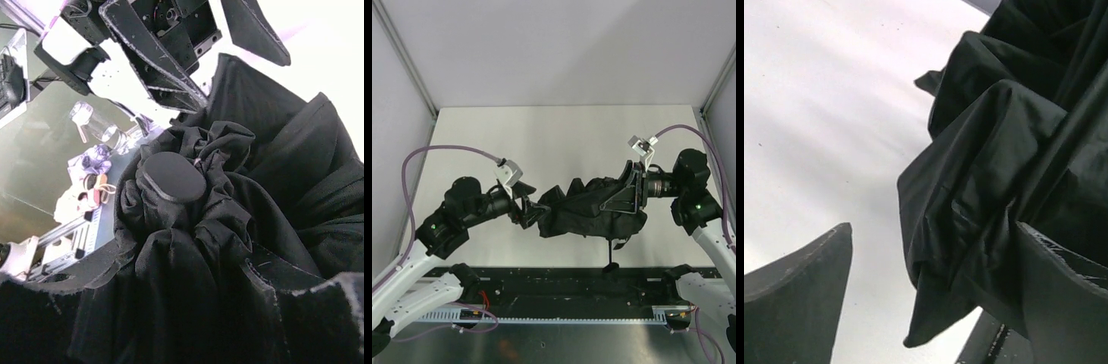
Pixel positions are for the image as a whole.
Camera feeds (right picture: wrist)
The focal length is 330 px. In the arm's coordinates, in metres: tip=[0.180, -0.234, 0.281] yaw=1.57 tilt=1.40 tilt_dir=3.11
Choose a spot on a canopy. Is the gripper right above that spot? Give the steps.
Canopy: at (999, 154)
Going straight down, the gripper lands at: (928, 225)
Gap right in the image ≈ 0.020 m
Gap up in the image ≈ 0.014 m
Image right, in the arm's axes = (cos(yaw), sin(yaw)) = (cos(1.57), sin(1.57)) = (0.001, 1.000)
Image up, in the arm's axes = (-sin(yaw), cos(yaw)) = (-1.000, 0.001)
Move = gap right × image right + gap up × image up = 0.020 × (0.001, 1.000) + 0.014 × (-1.000, 0.001) = (-0.014, 0.020) m
Goal = tip + move = (0.180, -0.234) + (-0.014, 0.020) = (0.166, -0.214) m
Distance to move = √((-0.014)² + 0.020²) = 0.024 m
Lined up (within 0.02 m)? 0.024 ≥ 0.02, so no
